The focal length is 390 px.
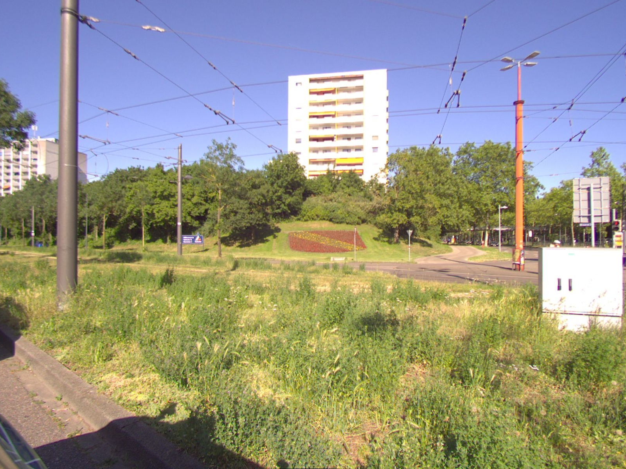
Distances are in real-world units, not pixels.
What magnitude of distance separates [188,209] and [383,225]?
1052 inches

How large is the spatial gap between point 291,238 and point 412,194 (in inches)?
612

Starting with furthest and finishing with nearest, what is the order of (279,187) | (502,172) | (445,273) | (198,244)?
1. (502,172)
2. (279,187)
3. (198,244)
4. (445,273)

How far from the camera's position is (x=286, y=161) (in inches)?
2073

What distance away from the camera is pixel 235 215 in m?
47.3

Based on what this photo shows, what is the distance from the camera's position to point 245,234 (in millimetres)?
52026

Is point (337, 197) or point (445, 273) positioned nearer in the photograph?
point (445, 273)

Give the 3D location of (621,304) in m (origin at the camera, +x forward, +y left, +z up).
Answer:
(6.27, -4.93, -1.09)

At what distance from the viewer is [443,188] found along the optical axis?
7005 centimetres

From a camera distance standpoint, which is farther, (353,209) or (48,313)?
(353,209)

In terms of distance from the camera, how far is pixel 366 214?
53.4 meters

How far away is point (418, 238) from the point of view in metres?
57.2

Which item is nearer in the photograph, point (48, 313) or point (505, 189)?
point (48, 313)

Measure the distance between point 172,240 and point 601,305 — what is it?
56053 mm

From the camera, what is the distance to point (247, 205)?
144ft

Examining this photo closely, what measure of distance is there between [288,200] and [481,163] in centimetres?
4098

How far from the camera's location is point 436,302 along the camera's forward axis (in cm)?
924

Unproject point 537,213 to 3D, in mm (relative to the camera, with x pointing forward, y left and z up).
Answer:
(78220, -44785, 4095)

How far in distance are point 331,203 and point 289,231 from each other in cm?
765

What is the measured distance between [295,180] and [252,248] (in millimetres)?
11626

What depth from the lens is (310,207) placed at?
54037 millimetres

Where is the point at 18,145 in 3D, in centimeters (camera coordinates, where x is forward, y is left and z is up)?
(1579, 1200, 353)

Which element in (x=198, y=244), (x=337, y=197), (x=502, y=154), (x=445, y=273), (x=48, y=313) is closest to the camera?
(x=48, y=313)
